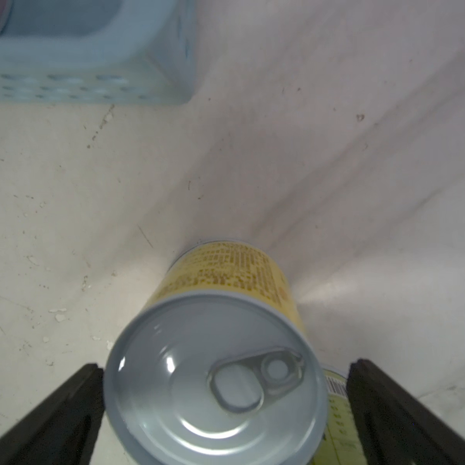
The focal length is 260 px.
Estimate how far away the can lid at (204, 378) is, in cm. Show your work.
Actual size ~ 7.5 cm
Edges: (104, 378), (324, 378)
Size in the image = 324 - 104 = 220 px
Depth = focal length * actual size / size in the image = 260 * 7.5 / 220 = 8.9 cm
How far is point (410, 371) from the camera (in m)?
0.146
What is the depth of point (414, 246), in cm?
13.4
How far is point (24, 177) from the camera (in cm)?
14.5
